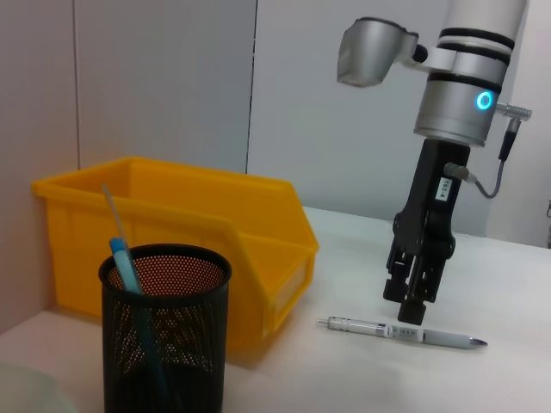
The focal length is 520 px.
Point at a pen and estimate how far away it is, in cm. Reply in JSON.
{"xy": [405, 331], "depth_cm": 47.2}
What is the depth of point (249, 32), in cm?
80.3
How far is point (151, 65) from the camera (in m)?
0.57
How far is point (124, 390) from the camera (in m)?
0.32
